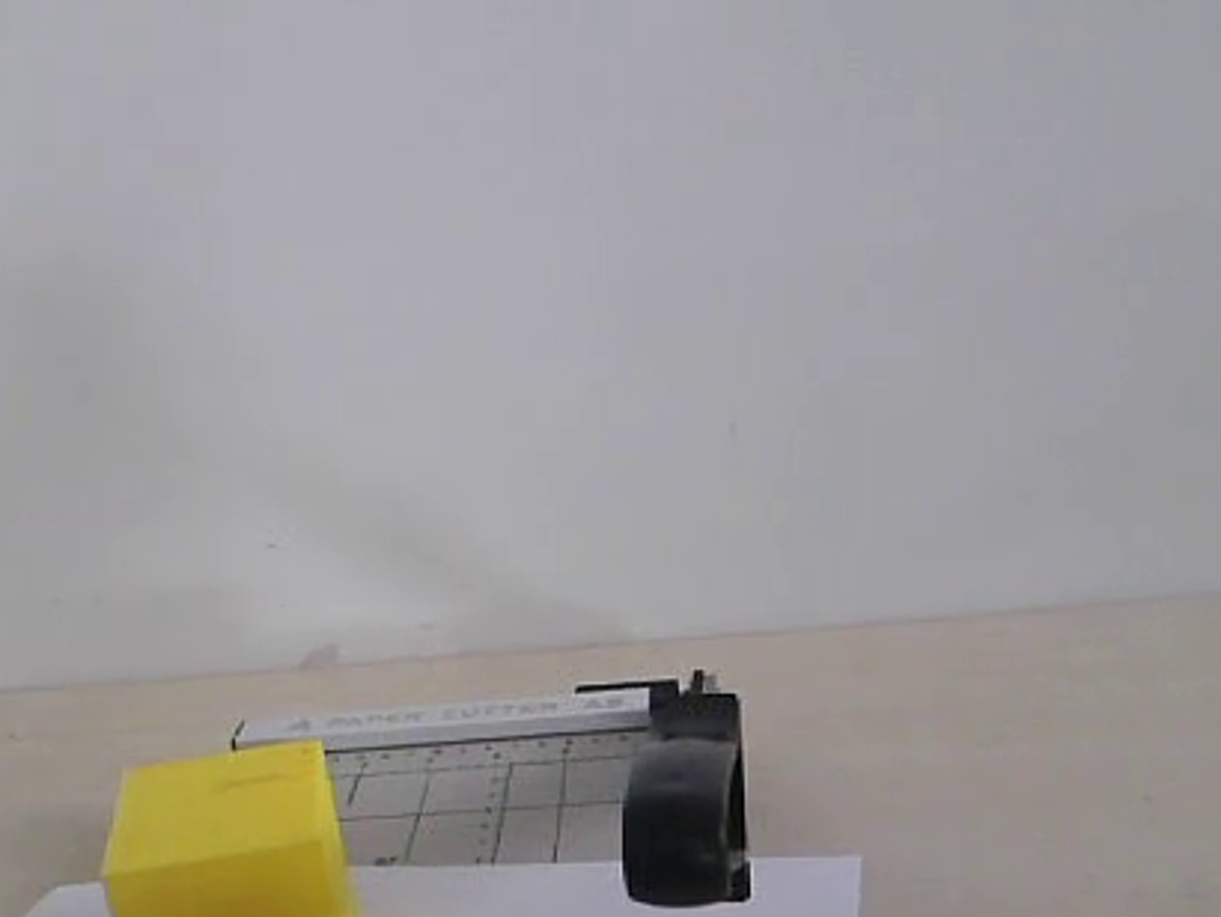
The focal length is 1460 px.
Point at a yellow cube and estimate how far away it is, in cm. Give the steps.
Pixel: (230, 885)
Opposite edges: (115, 916), (347, 875)
Apparent span = sqrt((347 - 115)^2 + (916 - 875)^2) = 236 px
Physical span ≈ 6.3 cm
Distance from the camera = focal length * physical span / apparent span = 1460 * 6.3 / 236 = 39.0 cm
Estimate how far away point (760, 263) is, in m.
0.61
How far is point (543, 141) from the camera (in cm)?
60.1
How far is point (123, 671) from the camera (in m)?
0.76
